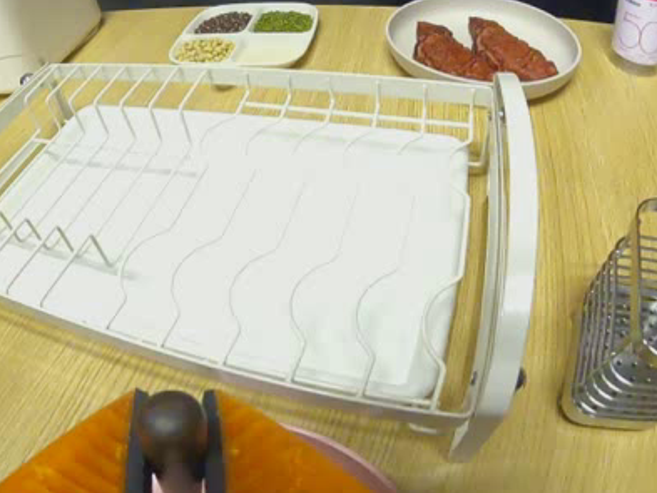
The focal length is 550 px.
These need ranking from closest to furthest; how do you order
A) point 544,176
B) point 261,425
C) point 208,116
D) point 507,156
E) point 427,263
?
1. point 261,425
2. point 507,156
3. point 427,263
4. point 544,176
5. point 208,116

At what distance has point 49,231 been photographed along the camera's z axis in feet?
1.183

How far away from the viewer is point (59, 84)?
408 mm

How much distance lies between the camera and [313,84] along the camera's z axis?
0.373m

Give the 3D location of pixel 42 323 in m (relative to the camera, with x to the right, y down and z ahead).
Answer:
(-0.179, 0.062, 0.316)

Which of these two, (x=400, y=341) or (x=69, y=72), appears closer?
(x=400, y=341)

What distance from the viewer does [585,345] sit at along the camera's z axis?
0.858ft

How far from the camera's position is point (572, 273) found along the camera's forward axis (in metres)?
0.328

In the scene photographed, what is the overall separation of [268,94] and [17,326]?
1.025 ft

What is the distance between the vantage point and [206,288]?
1.078ft

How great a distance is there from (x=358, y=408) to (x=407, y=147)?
0.751ft

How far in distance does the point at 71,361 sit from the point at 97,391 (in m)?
0.031

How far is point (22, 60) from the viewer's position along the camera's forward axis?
48.6 centimetres

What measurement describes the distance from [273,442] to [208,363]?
5.84 inches

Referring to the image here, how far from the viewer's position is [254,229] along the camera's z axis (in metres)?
0.358

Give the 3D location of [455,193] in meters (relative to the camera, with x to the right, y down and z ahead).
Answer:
(0.088, -0.039, 0.368)

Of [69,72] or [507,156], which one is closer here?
[507,156]
